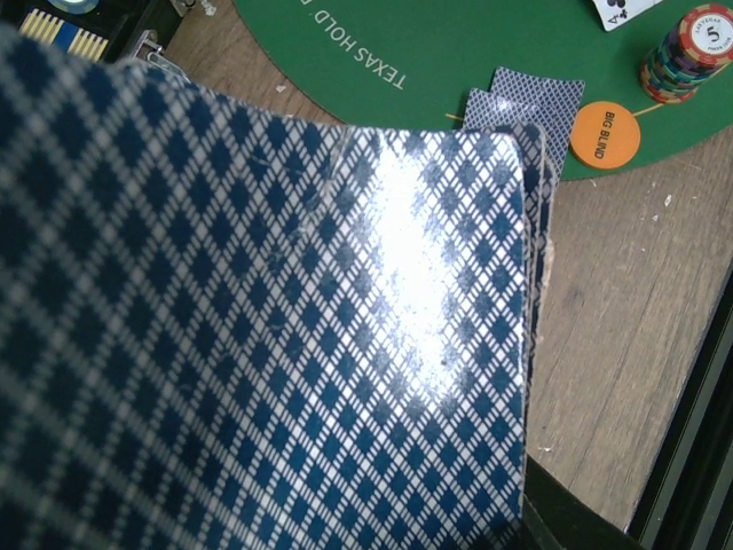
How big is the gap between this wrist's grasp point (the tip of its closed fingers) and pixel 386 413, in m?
0.047

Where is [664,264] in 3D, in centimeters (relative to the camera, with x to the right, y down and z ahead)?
(19.9, -1.0, 30.2)

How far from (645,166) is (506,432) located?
0.324 m

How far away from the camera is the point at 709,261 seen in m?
0.301

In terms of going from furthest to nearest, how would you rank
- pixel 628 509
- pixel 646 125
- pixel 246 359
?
pixel 646 125 → pixel 628 509 → pixel 246 359

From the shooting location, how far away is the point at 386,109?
316mm

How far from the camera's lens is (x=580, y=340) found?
297 millimetres

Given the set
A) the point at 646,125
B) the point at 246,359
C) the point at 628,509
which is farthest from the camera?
the point at 646,125

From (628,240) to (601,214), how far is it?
25 millimetres

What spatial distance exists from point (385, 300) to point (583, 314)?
285mm

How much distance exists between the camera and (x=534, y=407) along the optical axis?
29.3 centimetres

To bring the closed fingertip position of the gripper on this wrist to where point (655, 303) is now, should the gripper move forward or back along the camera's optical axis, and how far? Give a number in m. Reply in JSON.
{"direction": "forward", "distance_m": 0.204}

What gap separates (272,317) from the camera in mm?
50

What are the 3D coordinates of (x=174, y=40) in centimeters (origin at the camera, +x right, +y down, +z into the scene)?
(-14.6, -17.7, 32.9)

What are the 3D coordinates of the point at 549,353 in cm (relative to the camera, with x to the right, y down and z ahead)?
(11.8, 4.9, 29.7)

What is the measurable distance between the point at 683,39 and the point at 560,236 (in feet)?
0.453

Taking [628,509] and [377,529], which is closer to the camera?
[377,529]

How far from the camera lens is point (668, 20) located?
12.52 inches

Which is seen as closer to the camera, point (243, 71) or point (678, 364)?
point (678, 364)

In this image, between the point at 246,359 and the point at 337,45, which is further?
the point at 337,45

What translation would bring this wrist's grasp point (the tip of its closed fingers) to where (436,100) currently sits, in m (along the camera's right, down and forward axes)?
(0.046, -0.161, 0.221)

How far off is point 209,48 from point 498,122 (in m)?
0.217

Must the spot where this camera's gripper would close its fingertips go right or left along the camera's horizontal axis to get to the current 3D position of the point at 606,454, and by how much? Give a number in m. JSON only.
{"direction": "right", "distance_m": 0.152}

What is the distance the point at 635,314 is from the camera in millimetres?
299

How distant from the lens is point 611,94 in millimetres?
313

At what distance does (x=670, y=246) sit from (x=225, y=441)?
0.340 m

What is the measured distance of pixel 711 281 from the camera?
11.81 inches
